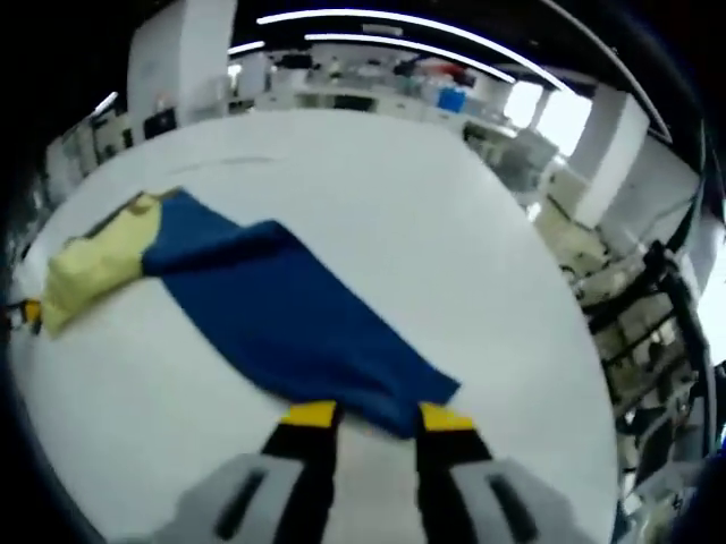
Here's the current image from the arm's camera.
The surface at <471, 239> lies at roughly 26 centimetres from the camera.
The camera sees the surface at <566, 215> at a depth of 263 centimetres.
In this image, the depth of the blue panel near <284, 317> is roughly 16 centimetres.
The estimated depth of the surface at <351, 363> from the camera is 13 centimetres.
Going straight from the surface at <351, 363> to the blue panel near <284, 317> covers 6 centimetres.
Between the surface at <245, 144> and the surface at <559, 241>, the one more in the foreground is the surface at <245, 144>.
